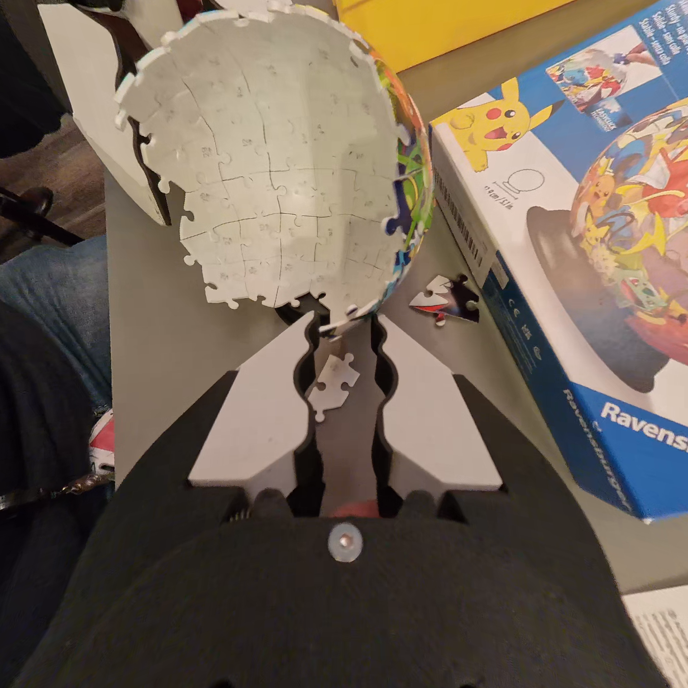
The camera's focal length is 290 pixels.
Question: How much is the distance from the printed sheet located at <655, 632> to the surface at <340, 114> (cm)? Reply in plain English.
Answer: They're about 24.9 centimeters apart.

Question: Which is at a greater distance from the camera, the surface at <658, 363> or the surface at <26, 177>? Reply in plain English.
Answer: The surface at <26, 177> is more distant.

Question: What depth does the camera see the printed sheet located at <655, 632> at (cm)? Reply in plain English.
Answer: Approximately 12.0 centimeters.

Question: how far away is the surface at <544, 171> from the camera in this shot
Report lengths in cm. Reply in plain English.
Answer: Around 12.7 centimeters.

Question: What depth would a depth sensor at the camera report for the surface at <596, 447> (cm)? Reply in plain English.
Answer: It's 10.7 centimeters away.

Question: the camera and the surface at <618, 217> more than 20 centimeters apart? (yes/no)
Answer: no

